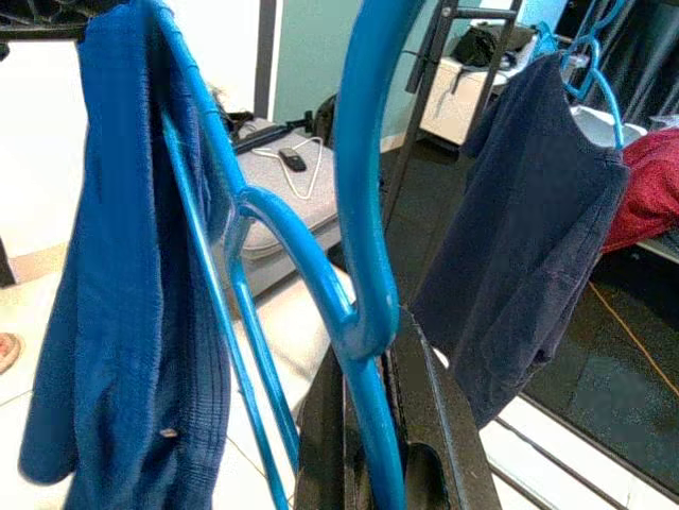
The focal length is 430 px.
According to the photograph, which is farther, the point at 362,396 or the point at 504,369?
the point at 504,369

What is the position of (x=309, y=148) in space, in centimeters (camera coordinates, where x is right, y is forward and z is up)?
(-8.5, 122.3, 28.4)

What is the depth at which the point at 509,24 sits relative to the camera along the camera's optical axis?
755 millimetres

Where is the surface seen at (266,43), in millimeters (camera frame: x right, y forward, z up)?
(-216, 1278, 611)

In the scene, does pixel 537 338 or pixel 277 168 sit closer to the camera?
pixel 537 338

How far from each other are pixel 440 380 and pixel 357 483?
0.078ft

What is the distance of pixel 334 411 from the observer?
7.1cm

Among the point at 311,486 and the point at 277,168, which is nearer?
the point at 311,486

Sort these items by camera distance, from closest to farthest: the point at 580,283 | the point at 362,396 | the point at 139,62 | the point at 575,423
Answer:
the point at 362,396
the point at 139,62
the point at 580,283
the point at 575,423

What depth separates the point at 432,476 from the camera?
0.216 ft

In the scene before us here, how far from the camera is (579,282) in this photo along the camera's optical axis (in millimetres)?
435

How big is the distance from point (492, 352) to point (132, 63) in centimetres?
49.8

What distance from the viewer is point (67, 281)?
0.190m

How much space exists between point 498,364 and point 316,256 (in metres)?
0.515

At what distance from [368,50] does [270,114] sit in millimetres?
1450

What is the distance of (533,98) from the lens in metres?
0.542

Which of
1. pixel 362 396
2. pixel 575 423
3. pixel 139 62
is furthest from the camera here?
pixel 575 423

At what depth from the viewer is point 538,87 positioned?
1.762 ft

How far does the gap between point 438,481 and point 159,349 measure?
0.148 m

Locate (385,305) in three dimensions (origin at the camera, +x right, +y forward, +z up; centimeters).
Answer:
(0.6, 5.5, -0.7)

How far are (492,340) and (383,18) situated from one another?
1.732ft

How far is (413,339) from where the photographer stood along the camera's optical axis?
0.083 meters

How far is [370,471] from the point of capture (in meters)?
0.064
